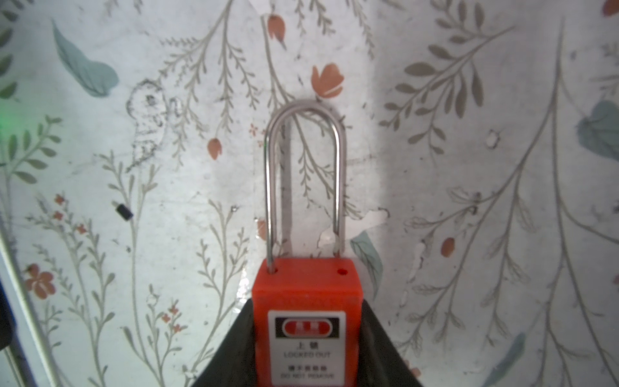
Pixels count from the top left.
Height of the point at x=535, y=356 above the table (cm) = 0.0
